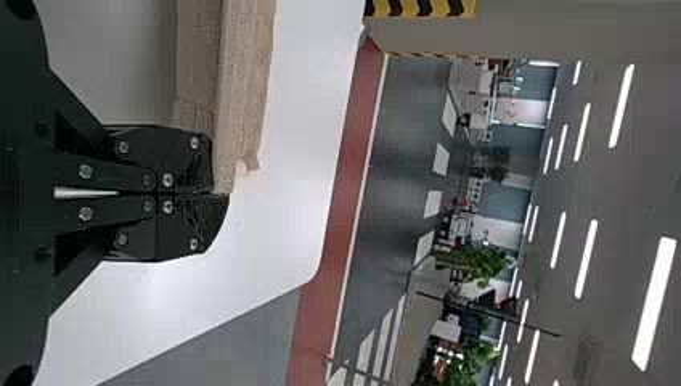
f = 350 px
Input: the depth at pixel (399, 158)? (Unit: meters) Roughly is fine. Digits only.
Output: 4.18
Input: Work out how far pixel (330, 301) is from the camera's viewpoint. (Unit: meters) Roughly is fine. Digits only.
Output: 3.01
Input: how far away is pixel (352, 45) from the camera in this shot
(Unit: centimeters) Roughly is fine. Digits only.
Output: 65
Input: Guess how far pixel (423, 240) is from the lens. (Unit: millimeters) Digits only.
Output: 7016
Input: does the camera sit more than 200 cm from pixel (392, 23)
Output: yes
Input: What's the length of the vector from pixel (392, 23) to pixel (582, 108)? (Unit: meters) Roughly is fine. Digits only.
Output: 7.70
